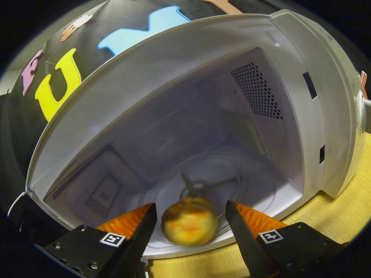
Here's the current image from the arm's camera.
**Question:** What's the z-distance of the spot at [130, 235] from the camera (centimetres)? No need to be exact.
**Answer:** I'd say 7 cm.

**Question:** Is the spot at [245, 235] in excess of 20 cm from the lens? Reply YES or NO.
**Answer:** NO.

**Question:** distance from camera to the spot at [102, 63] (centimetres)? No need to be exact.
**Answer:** Roughly 36 cm from the viewpoint.

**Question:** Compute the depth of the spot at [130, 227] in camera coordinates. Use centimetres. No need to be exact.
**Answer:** I'd say 9 cm.

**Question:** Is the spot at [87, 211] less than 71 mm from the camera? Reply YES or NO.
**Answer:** NO.

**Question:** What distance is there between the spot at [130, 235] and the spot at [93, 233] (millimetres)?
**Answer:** Estimated: 28 mm.

